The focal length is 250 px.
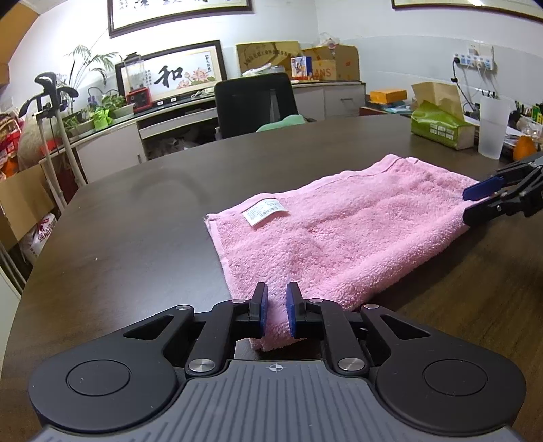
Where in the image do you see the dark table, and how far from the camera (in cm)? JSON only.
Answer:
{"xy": [136, 245], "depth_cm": 25.3}

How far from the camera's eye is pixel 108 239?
0.270 m

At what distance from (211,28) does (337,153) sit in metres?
2.018

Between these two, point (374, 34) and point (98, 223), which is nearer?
point (98, 223)

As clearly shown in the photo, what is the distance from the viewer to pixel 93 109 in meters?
1.272

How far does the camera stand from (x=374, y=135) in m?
0.518

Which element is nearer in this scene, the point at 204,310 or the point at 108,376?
the point at 108,376

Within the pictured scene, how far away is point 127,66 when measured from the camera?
1.296 meters

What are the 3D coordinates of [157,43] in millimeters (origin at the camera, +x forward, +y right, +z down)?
(1442, -963, -1492)

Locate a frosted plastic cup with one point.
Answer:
(492, 128)

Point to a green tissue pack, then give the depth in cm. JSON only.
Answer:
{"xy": [441, 126], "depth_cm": 44.8}

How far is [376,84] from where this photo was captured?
1.649 meters

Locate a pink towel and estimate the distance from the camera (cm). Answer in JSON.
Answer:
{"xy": [339, 235], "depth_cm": 21.9}

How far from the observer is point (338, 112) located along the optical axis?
5.807 feet

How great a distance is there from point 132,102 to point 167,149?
45.7 centimetres

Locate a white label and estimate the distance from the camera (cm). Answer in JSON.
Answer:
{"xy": [265, 211], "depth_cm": 25.0}

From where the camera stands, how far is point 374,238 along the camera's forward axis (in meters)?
0.213

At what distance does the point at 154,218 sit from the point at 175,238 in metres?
0.071

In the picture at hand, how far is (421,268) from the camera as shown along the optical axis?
185 mm

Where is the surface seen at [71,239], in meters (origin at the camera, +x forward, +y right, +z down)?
(0.281, -0.304, 0.015)

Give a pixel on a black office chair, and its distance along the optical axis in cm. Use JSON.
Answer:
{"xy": [255, 102], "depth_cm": 132.0}

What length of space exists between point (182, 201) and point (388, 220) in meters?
0.259

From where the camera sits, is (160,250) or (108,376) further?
(160,250)
